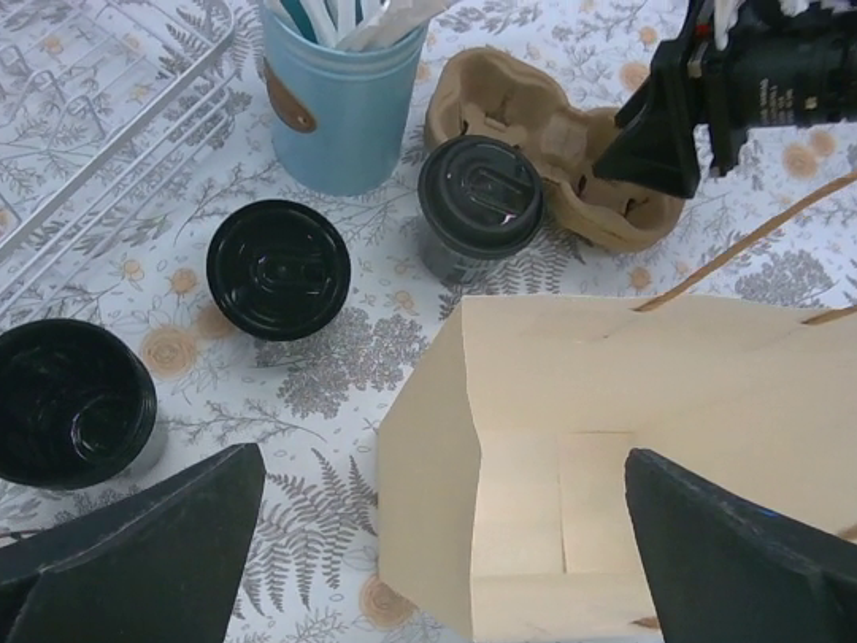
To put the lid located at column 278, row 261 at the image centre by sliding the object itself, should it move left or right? right
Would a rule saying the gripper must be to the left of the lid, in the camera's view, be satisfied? no
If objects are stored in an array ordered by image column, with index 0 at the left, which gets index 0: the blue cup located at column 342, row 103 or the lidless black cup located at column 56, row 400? the lidless black cup
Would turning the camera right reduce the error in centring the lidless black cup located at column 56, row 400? no
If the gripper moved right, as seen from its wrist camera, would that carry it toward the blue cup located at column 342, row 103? no
